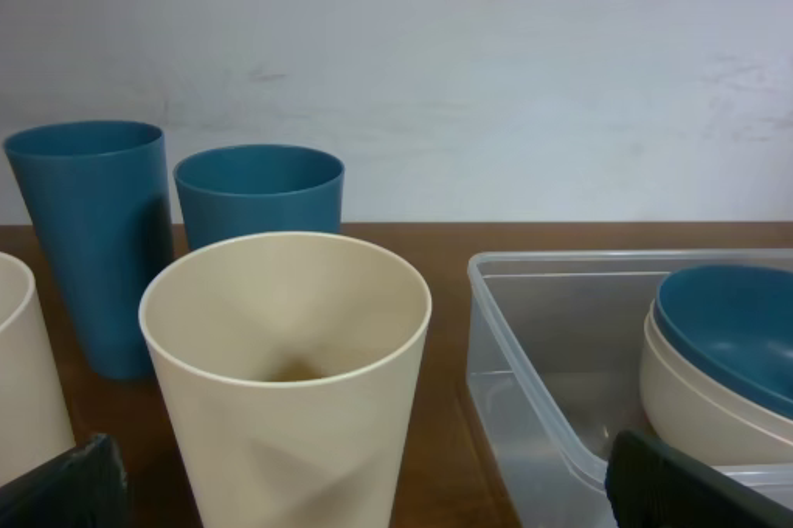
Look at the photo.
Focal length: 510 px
TCP lateral offset to the cream cup (centimetres; positive means right):
-2
the cream cup depth along approach from the gripper tips (centimetres):
4
